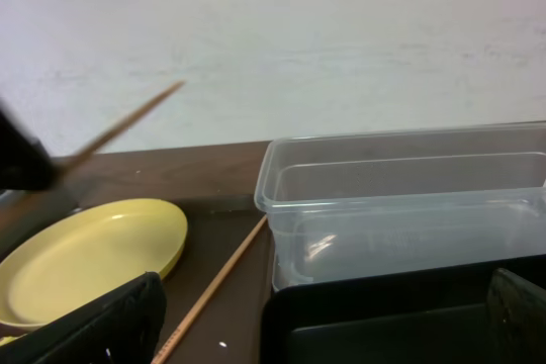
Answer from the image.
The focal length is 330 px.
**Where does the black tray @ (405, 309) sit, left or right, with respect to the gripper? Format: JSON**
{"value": "right"}

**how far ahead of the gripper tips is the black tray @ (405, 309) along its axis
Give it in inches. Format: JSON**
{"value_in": 5.2}

